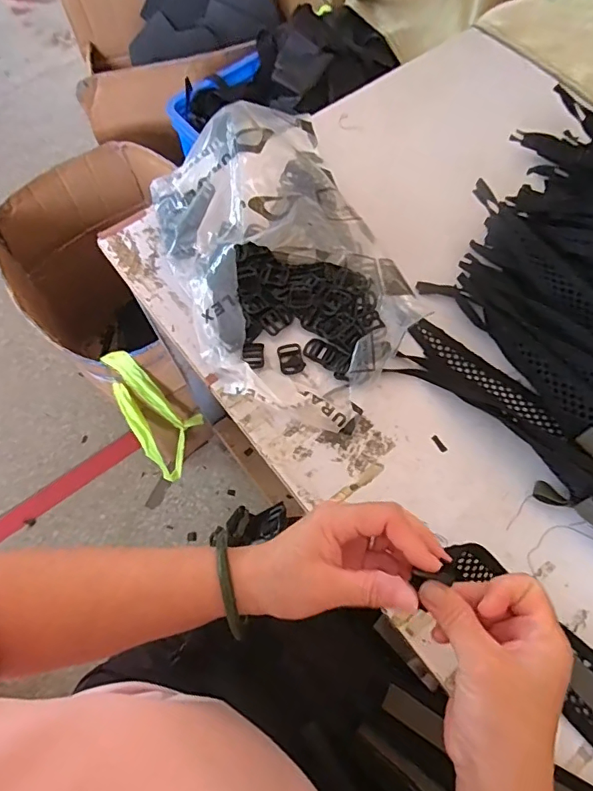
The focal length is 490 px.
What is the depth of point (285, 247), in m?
0.486
